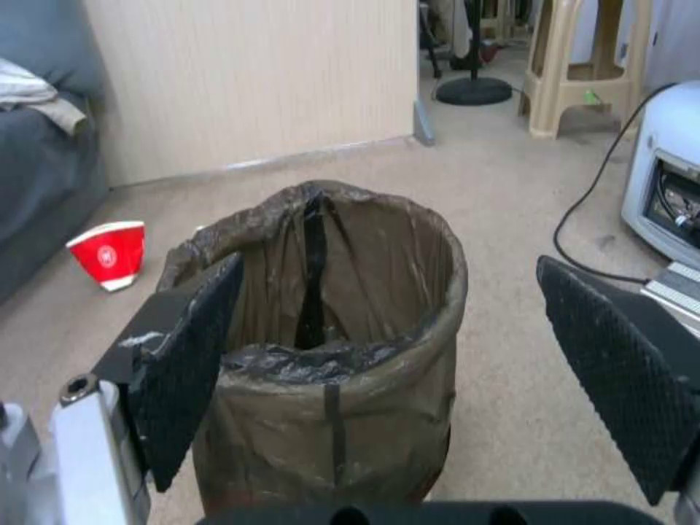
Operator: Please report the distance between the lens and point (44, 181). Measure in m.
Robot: 0.894
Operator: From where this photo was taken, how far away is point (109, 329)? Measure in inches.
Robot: 27.9
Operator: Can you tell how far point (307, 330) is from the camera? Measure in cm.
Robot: 46.3
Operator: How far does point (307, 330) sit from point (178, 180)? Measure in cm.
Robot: 107.3
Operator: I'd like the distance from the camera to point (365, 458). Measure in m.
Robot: 0.263
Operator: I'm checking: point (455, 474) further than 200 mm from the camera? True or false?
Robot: True
